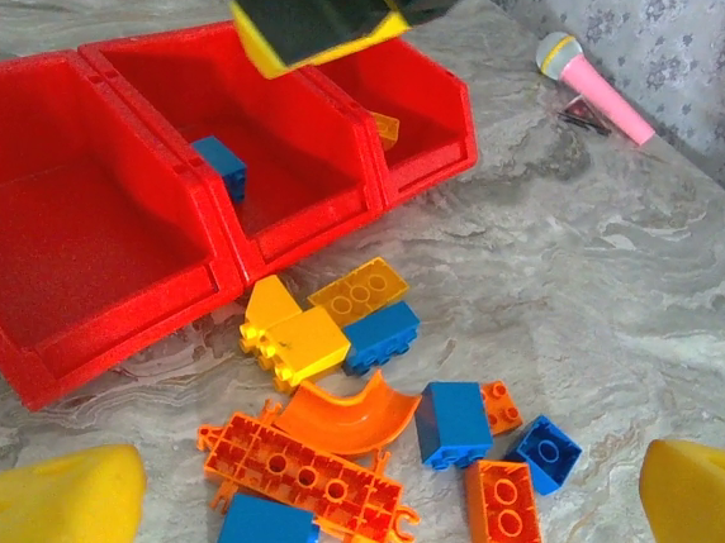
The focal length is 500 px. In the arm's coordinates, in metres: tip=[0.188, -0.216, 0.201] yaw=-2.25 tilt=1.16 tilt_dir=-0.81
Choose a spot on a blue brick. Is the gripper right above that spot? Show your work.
Blue brick: pixel (264, 541)
Where the gripper would land: below the picture
Gap right in the picture ≈ -0.013 m
Gap up in the picture ≈ 0.019 m
Picture right, in the arm's axes = (cos(yaw), sin(yaw)) = (cos(-2.25), sin(-2.25)) = (-0.628, -0.778)
Picture up, in the arm's axes = (-sin(yaw), cos(yaw)) = (0.778, -0.628)
Move = gap right × picture right + gap up × picture up = -0.013 × (-0.628, -0.778) + 0.019 × (0.778, -0.628) = (0.023, -0.002) m
Target = tip + move = (0.188, -0.216) + (0.023, -0.002) = (0.211, -0.218) m
Length of the move = √(0.023² + (-0.002)²) = 0.023 m
Lined up (within 0.02 m)? 0.023 ≥ 0.02, so no
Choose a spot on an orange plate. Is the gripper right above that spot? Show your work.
Orange plate: pixel (307, 467)
Where the gripper would land: below the picture
Gap right in the picture ≈ 0.003 m
Gap up in the picture ≈ 0.055 m
Picture right, in the arm's axes = (cos(yaw), sin(yaw)) = (cos(-2.25), sin(-2.25)) = (-0.628, -0.778)
Picture up, in the arm's axes = (-sin(yaw), cos(yaw)) = (0.778, -0.628)
Move = gap right × picture right + gap up × picture up = 0.003 × (-0.628, -0.778) + 0.055 × (0.778, -0.628) = (0.041, -0.037) m
Target = tip + move = (0.188, -0.216) + (0.041, -0.037) = (0.229, -0.253) m
Length of the move = √(0.041² + (-0.037)²) = 0.055 m
Lined up (within 0.02 m)? 0.055 ≥ 0.02, so no
